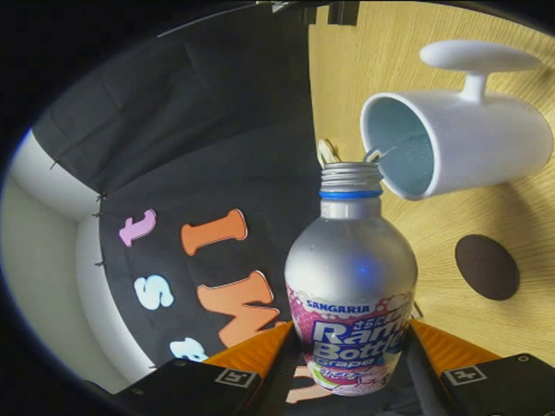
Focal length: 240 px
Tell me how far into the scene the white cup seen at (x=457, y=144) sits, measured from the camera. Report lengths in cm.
Looks like 6 centimeters.

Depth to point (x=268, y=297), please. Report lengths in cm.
It's roughly 64 centimeters from the lens.

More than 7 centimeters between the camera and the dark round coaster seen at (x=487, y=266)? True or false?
true

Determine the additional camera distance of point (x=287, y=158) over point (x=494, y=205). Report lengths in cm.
About 58 centimeters further away.

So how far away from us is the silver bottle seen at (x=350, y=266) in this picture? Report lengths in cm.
Approximately 8 centimeters.

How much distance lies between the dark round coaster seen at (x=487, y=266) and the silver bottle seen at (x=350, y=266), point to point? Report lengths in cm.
Around 15 centimeters.

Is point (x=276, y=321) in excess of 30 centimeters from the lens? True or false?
true

